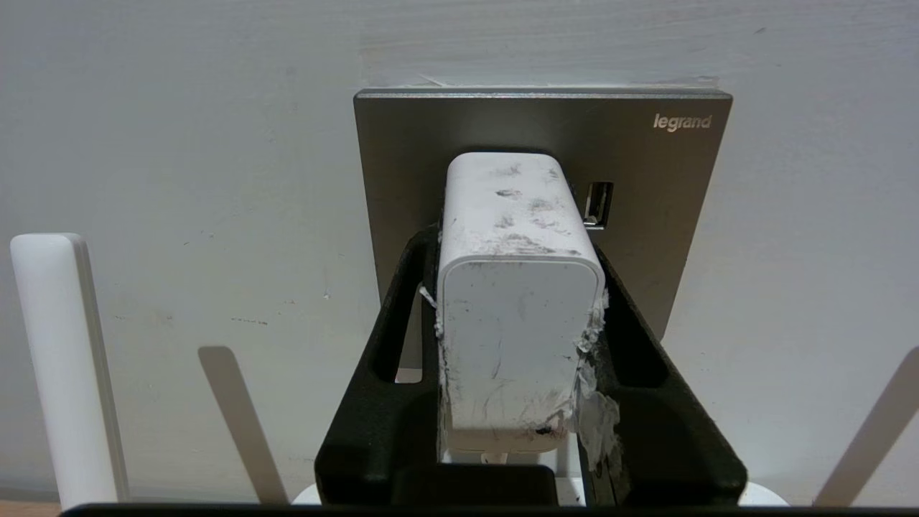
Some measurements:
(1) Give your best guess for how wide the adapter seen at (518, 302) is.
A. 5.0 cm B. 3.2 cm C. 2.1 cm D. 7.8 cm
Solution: B
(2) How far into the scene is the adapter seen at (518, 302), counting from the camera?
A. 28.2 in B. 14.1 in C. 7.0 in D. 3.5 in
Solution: D
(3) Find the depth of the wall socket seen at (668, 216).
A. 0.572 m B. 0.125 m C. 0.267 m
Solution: B
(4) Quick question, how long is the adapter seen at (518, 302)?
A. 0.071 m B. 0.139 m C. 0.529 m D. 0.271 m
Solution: A
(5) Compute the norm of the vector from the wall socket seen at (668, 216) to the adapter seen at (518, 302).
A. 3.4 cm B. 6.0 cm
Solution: B
